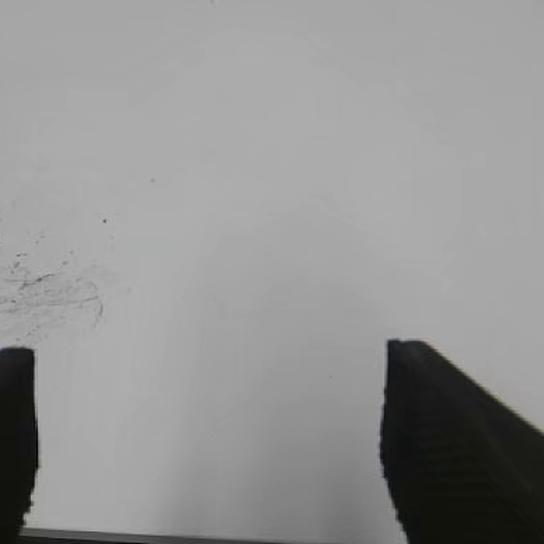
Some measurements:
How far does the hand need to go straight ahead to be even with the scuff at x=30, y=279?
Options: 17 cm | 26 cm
26 cm
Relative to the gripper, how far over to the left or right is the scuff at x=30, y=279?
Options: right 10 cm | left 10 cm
left 10 cm
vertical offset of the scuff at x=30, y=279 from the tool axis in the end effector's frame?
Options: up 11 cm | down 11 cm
down 11 cm
